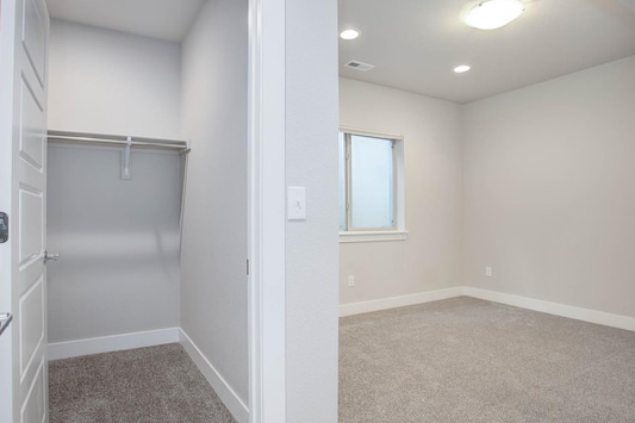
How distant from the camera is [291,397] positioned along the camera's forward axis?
53.7 inches

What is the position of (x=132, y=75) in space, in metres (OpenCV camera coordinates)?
(-1.53, -1.12, 2.99)

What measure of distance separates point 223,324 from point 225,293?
7.6 inches

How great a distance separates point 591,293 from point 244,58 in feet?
13.5

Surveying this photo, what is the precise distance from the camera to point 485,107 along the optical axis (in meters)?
4.88

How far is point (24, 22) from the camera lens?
118 centimetres

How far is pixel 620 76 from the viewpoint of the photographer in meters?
3.75

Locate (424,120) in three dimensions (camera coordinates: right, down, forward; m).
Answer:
(1.34, -1.14, 4.78)

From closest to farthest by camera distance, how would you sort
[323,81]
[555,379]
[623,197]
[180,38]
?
[323,81] < [555,379] < [180,38] < [623,197]

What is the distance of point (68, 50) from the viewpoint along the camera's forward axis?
273 cm

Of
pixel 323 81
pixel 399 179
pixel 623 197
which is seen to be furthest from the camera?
pixel 399 179

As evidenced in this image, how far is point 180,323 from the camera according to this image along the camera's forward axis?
3.12 m

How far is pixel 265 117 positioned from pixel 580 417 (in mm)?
2305

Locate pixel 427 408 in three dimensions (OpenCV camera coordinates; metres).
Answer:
(0.62, 1.12, 2.16)

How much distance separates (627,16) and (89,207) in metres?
4.30

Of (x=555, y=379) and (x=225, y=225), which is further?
(x=555, y=379)

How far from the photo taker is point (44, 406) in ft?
5.23

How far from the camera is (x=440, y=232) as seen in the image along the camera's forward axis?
4.91 meters

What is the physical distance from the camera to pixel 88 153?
283cm

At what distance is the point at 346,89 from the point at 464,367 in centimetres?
294

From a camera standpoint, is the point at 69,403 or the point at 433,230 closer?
the point at 69,403

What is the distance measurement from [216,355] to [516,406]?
1780mm

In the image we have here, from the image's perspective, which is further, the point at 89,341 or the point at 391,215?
the point at 391,215
